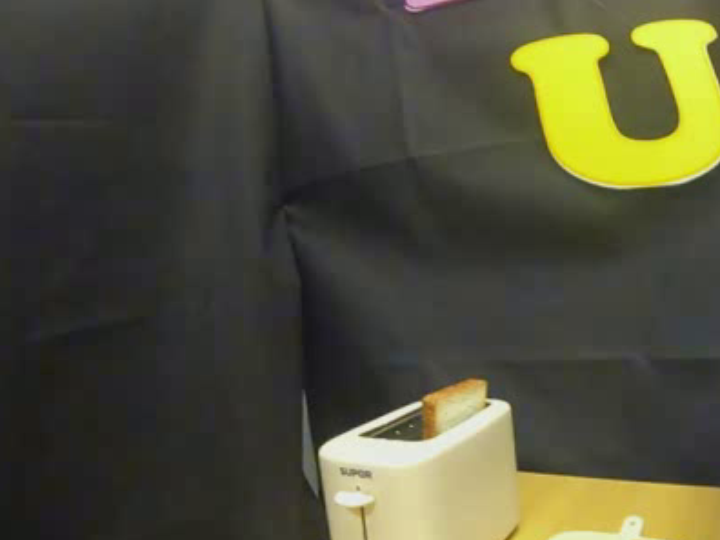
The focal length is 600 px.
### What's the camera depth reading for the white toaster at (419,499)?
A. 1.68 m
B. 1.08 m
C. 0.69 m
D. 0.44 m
D

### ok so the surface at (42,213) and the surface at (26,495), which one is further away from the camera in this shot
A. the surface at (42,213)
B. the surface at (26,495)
A

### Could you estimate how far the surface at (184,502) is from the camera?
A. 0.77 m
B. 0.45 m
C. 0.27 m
A

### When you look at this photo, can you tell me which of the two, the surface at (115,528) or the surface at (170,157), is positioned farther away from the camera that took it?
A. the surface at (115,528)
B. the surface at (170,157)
B

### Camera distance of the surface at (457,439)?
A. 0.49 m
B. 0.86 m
A

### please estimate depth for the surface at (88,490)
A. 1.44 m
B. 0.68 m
B

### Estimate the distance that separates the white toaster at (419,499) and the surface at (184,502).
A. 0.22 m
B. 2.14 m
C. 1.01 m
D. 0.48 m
D

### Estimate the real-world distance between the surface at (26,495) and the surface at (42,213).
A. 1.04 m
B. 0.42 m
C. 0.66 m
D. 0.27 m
B

